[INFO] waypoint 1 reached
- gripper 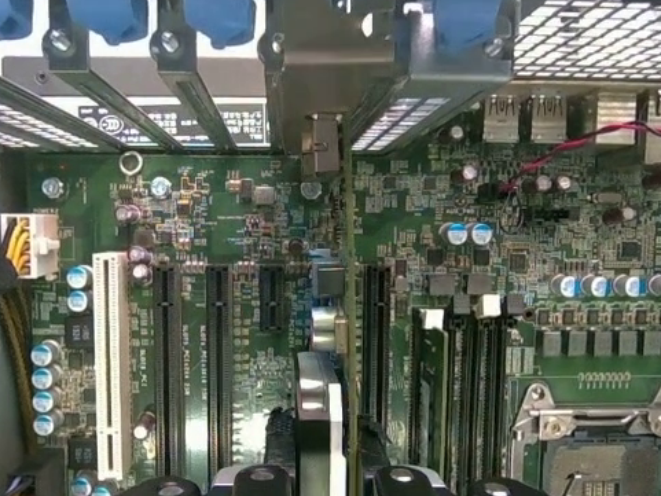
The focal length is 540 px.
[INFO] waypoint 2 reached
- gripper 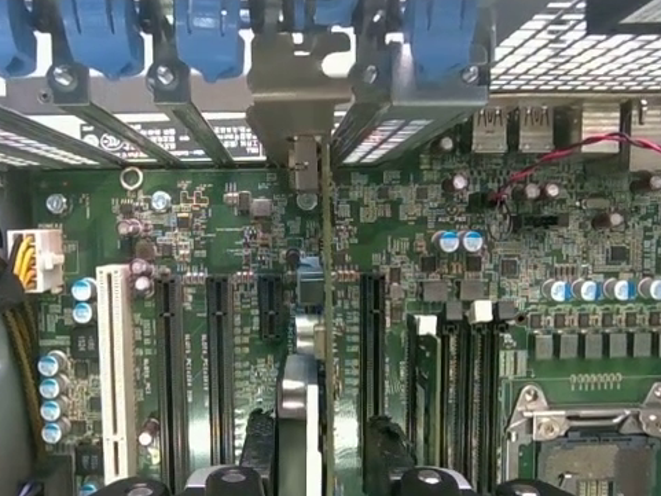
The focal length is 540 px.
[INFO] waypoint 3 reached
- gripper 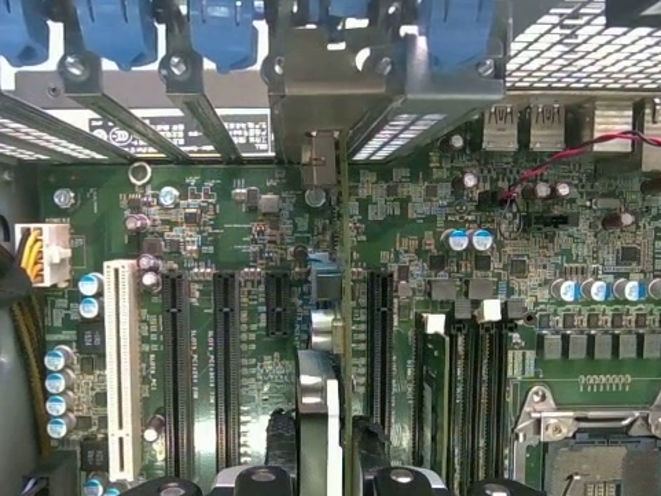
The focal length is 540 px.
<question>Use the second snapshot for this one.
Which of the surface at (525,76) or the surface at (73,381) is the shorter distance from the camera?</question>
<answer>The surface at (525,76).</answer>
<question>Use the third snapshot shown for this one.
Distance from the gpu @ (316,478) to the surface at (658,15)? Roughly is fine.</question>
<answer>Approx. 12 centimeters.</answer>
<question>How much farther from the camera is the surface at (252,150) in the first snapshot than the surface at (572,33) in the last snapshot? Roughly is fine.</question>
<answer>7 centimeters.</answer>
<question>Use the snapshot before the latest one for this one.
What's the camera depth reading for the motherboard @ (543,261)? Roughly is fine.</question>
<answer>Approx. 23 centimeters.</answer>
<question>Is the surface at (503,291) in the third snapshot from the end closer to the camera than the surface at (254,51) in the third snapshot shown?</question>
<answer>Nope.</answer>
